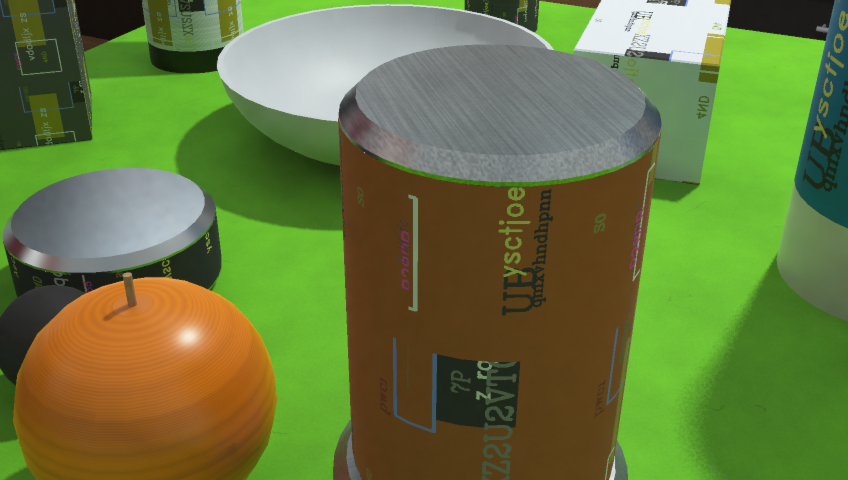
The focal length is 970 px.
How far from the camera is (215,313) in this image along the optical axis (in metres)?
0.284

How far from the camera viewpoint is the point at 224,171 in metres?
0.508

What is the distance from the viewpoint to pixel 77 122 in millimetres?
532

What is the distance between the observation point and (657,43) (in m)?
0.490

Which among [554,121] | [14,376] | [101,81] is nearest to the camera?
[554,121]

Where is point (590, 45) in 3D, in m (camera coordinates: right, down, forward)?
(0.084, -0.098, 0.487)

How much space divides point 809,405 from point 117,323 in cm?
24.1

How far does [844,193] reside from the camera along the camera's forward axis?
14.82 inches

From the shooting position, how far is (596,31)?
505 millimetres

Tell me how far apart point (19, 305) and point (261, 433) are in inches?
4.31

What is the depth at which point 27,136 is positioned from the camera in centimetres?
52.8

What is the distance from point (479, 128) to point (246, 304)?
222 mm

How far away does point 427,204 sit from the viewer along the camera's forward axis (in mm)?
199

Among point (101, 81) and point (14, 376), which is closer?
point (14, 376)

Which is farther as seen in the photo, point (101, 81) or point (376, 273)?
point (101, 81)

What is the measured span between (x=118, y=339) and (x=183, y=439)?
3.3 centimetres

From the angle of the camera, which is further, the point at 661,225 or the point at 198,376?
the point at 661,225

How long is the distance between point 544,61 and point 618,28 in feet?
0.945

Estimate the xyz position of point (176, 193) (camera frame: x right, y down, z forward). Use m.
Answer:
(-0.106, -0.020, 0.412)

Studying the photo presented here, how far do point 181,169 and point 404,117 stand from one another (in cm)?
32.5

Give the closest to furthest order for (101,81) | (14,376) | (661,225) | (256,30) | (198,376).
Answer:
(198,376) → (14,376) → (661,225) → (256,30) → (101,81)

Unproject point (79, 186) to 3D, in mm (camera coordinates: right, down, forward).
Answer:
(-149, -23, 417)

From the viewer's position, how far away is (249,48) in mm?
552
